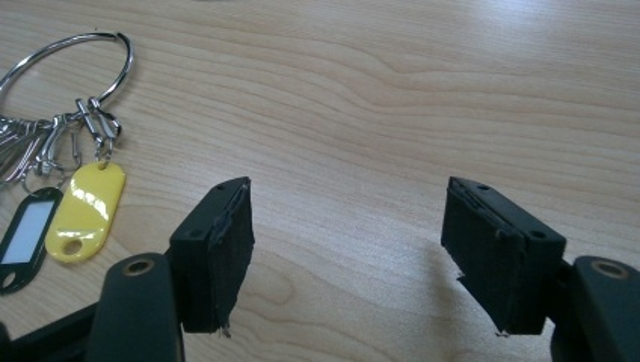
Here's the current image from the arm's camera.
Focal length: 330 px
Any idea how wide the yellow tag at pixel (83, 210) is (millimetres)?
24 mm

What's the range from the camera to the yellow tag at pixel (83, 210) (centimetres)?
14.0 cm.

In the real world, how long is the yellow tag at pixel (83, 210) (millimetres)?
I'd guess 46 mm.

